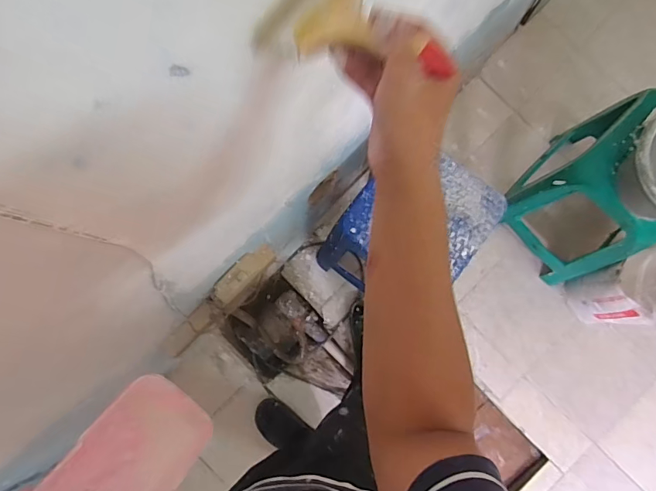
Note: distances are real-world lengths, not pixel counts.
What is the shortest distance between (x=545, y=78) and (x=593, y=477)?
4.061ft

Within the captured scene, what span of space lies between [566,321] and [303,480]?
1.105m

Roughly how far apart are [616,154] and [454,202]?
0.338 metres

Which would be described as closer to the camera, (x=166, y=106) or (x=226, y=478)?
(x=166, y=106)

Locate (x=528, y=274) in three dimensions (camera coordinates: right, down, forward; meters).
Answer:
(0.604, 0.097, 1.367)

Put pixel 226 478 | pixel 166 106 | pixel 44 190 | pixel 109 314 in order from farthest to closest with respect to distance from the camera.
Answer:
pixel 226 478, pixel 109 314, pixel 166 106, pixel 44 190

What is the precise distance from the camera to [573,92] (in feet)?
4.625

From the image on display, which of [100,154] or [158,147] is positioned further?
[158,147]

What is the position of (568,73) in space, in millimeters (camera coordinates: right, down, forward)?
(723, -507, 1430)

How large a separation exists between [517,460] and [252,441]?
82.7cm

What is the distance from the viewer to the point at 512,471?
53.34 inches

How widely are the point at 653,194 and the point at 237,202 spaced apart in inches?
27.97

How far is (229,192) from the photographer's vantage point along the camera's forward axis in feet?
2.218

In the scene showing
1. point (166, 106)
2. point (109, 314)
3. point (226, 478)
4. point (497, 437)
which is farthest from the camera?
point (497, 437)

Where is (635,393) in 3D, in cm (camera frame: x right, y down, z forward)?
(91.7, 45.1, 132.0)

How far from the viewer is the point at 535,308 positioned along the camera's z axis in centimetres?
138.3

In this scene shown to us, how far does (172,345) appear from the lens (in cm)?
98.9

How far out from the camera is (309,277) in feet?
4.575

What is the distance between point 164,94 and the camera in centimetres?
39.9

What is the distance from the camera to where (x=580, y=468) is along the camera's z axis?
52.07 inches

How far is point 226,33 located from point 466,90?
47.32 inches

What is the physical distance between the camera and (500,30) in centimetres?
132.7
